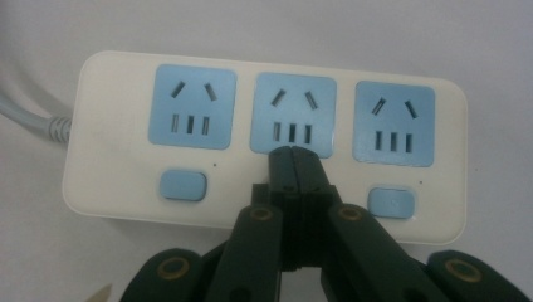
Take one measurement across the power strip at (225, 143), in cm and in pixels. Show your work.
Real size ≈ 16.2 cm
Opposite edges: (72, 131), (466, 163)
Apparent size = √((466 − 72)² + (163 − 131)²) = 395 px
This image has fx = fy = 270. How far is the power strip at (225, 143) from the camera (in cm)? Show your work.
Distance from the camera = focal length × real size ÷ apparent size = 270 × 16.2 ÷ 395 = 11.1 cm
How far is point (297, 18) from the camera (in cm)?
14.9
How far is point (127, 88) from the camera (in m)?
0.114
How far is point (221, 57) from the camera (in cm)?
14.6
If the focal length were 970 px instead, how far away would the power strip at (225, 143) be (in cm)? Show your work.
Distance from the camera = focal length × real size ÷ apparent size = 970 × 16.2 ÷ 395 = 39.8 cm
